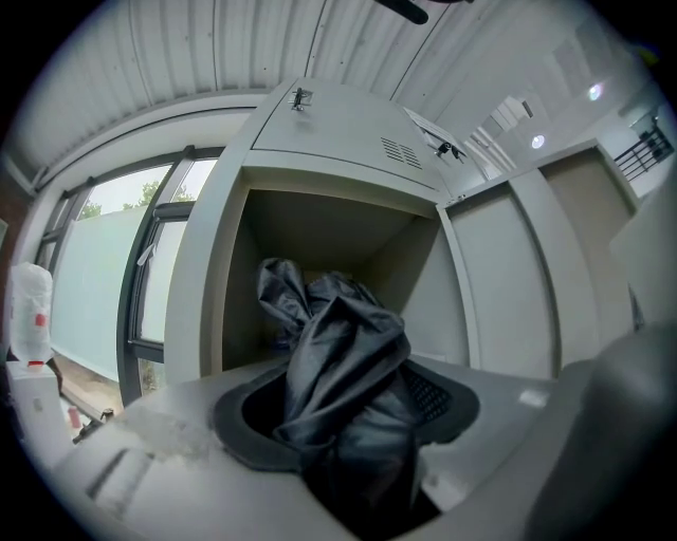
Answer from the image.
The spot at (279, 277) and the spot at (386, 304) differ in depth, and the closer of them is the spot at (279, 277).
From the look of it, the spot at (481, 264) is 15.3 centimeters from the camera.
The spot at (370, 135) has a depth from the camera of 20.3 centimeters.
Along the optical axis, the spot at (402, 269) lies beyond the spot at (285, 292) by 19.2 centimeters.
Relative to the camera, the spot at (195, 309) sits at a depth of 8.2 centimeters.
